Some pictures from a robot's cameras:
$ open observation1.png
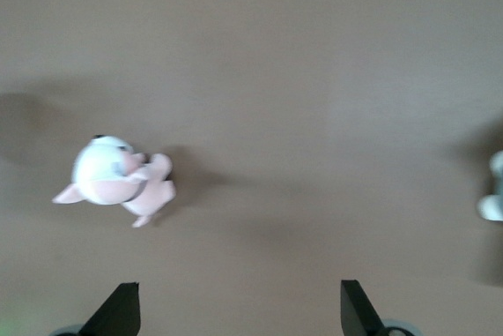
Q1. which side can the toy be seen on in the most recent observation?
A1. left

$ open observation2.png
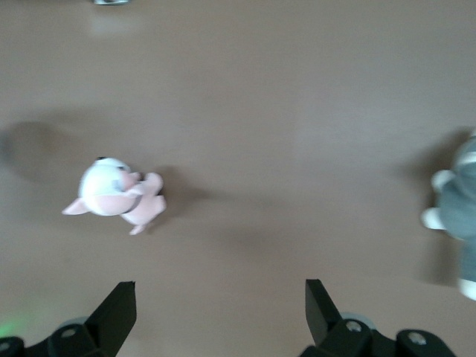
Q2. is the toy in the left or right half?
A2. left

